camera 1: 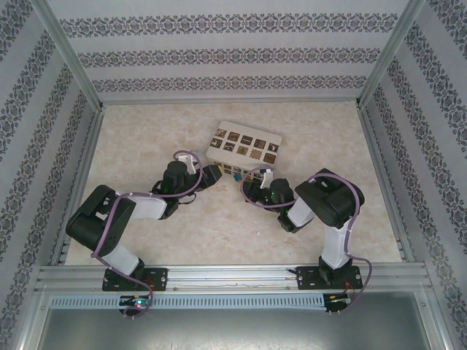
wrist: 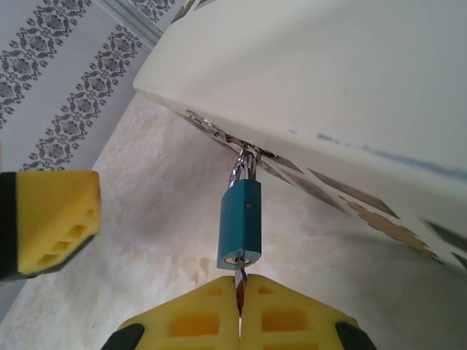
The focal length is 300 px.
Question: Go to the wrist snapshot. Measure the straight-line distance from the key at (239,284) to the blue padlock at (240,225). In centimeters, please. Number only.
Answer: 1.7

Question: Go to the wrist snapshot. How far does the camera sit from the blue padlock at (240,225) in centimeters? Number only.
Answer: 8.8

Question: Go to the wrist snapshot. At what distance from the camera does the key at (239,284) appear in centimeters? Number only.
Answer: 8.2

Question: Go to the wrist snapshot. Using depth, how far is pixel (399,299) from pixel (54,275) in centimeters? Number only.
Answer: 46.0

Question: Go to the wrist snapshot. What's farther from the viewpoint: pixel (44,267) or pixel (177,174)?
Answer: pixel (177,174)

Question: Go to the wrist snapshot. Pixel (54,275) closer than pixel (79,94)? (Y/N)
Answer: Y

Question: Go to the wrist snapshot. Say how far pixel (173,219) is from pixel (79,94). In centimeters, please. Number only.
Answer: 55.4

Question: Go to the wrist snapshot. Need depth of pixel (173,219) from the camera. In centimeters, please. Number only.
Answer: 23.9

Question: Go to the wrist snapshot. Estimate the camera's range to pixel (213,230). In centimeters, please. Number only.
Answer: 19.1

